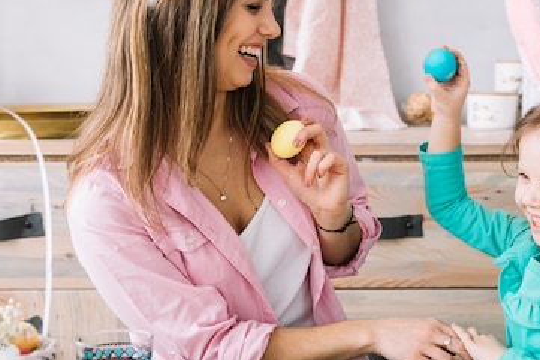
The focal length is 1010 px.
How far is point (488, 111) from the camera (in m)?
2.471
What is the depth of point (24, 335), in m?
1.013
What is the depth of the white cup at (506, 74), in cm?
256.6
